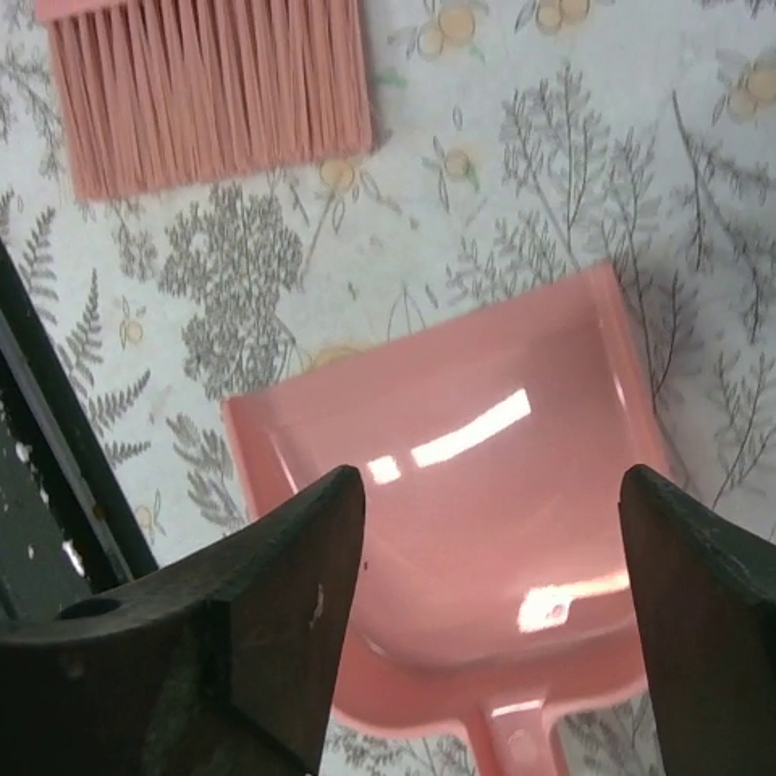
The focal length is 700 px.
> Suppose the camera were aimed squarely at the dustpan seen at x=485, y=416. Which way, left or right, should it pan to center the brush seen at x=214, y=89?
left
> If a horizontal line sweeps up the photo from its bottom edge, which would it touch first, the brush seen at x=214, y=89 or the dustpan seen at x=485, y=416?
the dustpan
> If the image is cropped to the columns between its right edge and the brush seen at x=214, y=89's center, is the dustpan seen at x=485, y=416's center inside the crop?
yes
